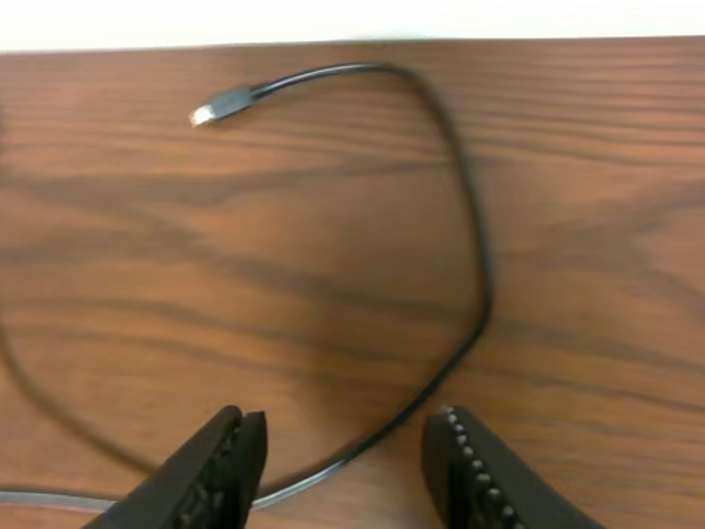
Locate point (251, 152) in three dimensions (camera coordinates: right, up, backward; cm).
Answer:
(-4.8, 5.3, -22.6)

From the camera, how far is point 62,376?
0.665 ft

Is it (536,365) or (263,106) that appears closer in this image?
(536,365)

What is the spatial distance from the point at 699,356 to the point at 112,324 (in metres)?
0.23

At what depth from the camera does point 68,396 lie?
200 millimetres

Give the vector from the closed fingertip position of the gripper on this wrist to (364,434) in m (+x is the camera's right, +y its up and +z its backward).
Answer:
(0.007, -0.030, -0.083)

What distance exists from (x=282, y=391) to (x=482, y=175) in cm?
12.2

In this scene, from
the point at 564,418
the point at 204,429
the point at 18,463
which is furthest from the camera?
the point at 18,463

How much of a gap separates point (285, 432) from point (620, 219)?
15.6 cm

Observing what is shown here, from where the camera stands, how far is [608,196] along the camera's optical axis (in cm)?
19.4

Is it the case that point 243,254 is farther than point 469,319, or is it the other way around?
point 243,254

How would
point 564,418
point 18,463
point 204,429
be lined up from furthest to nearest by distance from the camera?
point 18,463 → point 564,418 → point 204,429

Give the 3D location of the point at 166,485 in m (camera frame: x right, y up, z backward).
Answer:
(-0.025, -0.029, -0.063)

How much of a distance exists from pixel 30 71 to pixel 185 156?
12.2cm

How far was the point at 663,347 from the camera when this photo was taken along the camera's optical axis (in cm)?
17.4

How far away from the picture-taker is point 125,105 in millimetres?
246

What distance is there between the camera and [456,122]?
0.705 ft

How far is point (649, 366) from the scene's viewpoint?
6.77 inches

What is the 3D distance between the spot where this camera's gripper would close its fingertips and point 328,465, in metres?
0.09

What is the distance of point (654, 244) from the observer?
18.6cm

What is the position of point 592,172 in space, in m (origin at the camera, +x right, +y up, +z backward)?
(0.100, 0.038, -0.199)

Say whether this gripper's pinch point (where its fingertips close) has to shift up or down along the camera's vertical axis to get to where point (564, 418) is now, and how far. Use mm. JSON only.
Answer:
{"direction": "down", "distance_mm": 21}

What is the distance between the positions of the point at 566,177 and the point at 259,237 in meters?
0.13

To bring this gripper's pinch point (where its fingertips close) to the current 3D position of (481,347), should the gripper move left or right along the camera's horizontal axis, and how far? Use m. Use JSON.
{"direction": "right", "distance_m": 0.051}

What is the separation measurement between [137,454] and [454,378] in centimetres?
12.9

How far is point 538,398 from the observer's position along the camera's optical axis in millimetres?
174
